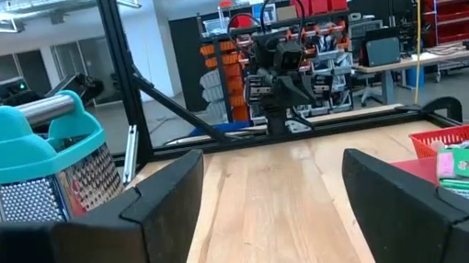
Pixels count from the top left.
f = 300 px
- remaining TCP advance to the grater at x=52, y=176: 143mm
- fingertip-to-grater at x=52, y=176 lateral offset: left 191mm
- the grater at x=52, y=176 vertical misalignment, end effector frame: down 101mm
